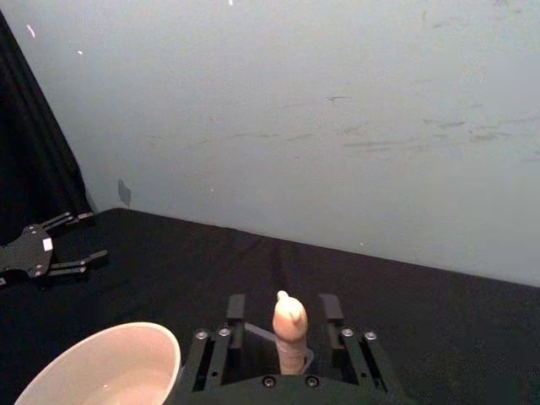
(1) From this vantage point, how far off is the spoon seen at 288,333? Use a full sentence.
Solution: The camera is separated from the spoon seen at 288,333 by 0.148 metres.
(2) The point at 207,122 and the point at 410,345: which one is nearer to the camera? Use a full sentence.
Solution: Out of the point at 207,122 and the point at 410,345, closest to the camera is the point at 410,345.
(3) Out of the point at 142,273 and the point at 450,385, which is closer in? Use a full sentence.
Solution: Looking at the point at 142,273 and the point at 450,385, what sits nearer the lens is the point at 450,385.
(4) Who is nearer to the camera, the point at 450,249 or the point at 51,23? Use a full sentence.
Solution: Between the point at 450,249 and the point at 51,23, the one more in the foreground is the point at 450,249.
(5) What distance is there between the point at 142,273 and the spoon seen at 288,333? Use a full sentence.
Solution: A straight line from the point at 142,273 to the spoon seen at 288,333 would be 0.460 metres long.
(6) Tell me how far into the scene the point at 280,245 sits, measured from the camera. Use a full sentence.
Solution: The distance between the lens and the point at 280,245 is 0.529 metres.
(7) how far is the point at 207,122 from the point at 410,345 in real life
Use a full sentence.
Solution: The estimated distance from the point at 207,122 to the point at 410,345 is 0.431 metres.
